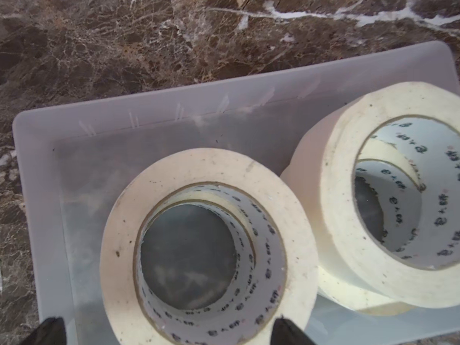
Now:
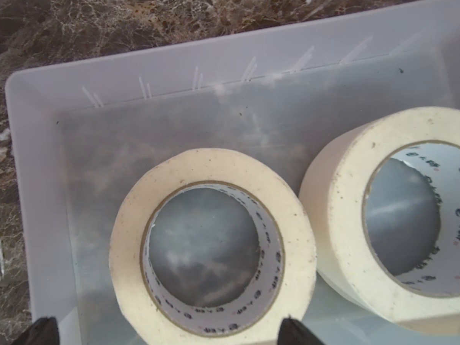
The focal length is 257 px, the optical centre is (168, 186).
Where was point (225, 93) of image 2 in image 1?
[203, 124]
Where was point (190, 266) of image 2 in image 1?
[175, 277]
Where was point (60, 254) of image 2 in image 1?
[58, 270]
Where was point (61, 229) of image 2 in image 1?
[59, 247]
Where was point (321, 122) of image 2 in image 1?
[285, 150]
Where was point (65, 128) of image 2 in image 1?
[61, 154]
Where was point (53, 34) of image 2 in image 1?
[50, 69]
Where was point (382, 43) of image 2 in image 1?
[331, 86]
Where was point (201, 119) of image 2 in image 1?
[183, 147]
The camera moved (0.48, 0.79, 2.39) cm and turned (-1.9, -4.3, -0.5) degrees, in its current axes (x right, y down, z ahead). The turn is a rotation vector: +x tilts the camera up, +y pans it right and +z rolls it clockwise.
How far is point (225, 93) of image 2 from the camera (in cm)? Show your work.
Match in image 1: (203, 124)
Lens distortion: small, but non-square pixels can throw off triangulation
Depth by eye ≈ 18.5 cm
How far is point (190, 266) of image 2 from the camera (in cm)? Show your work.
Match in image 1: (175, 277)
Lens distortion: small, but non-square pixels can throw off triangulation
Depth by eye ≈ 17.7 cm
